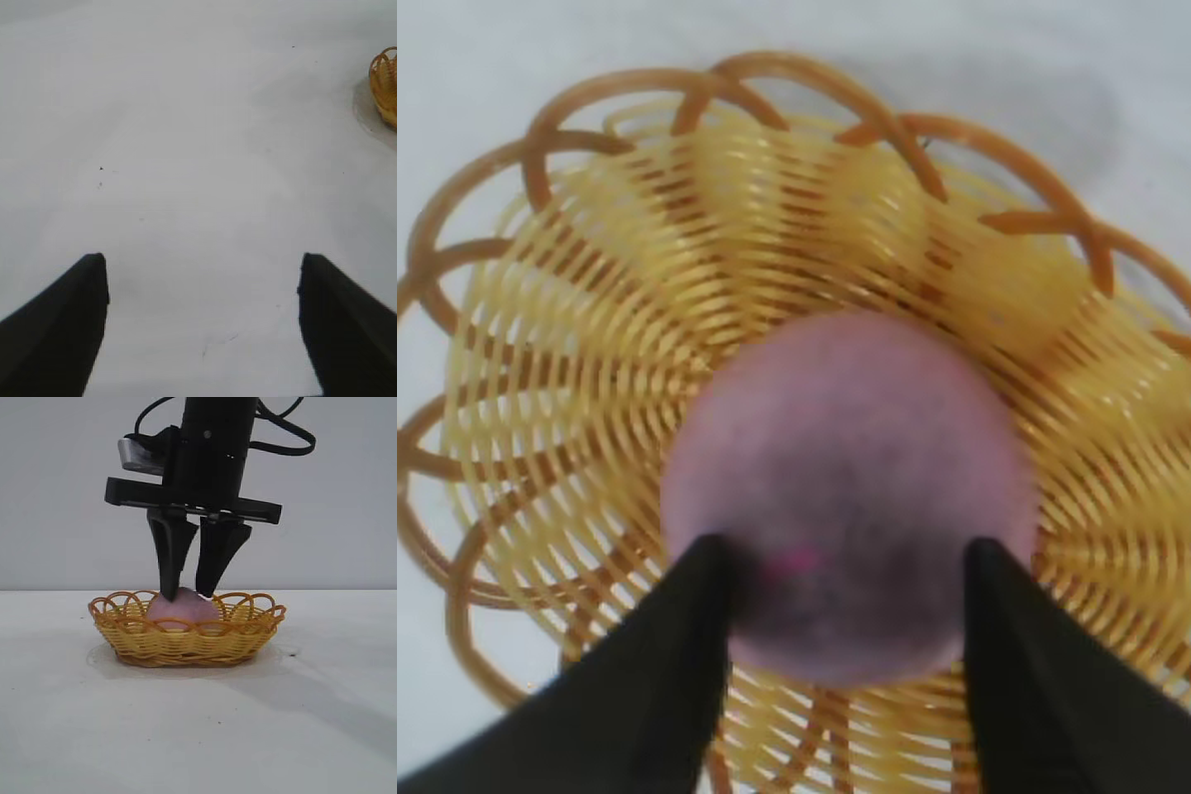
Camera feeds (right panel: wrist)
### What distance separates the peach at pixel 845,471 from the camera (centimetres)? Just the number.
12.1

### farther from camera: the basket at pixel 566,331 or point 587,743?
basket at pixel 566,331

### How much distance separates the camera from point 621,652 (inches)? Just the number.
3.5

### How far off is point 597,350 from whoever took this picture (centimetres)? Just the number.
15.8

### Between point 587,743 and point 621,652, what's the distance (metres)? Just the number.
0.016

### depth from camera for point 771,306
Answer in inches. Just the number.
6.0

